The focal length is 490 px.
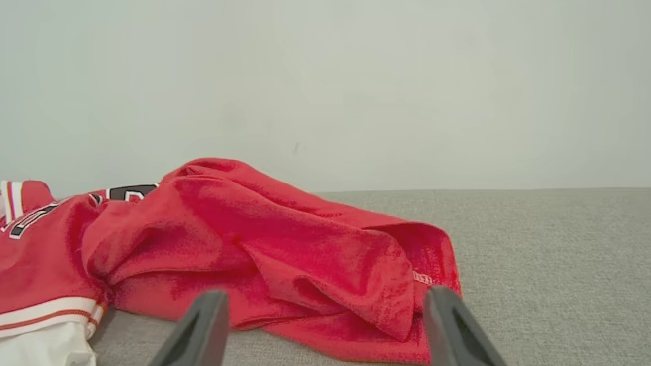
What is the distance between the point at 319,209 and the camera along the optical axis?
0.281 metres

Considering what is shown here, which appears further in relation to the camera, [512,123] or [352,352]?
[512,123]

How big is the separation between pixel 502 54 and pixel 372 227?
420mm

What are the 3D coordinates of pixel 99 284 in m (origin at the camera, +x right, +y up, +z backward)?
(-0.137, -0.061, -0.293)

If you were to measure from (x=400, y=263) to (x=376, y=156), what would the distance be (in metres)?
0.416

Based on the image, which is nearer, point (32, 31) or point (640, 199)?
point (640, 199)

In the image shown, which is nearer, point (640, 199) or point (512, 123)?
point (640, 199)

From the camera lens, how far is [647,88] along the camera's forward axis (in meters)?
0.589

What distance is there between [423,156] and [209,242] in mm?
433

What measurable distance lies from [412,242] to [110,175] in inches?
22.84

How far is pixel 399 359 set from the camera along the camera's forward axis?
0.234m

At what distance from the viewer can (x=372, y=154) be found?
665 millimetres

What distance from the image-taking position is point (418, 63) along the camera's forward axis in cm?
62.3

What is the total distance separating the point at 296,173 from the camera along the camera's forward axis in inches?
27.06

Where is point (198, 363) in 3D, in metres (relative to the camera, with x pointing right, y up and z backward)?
(-0.023, -0.032, -0.084)

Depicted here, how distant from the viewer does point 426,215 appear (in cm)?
41.3

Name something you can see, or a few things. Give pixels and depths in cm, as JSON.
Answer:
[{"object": "jersey", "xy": [264, 262], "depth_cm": 26.4}]

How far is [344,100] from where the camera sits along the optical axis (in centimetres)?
64.9
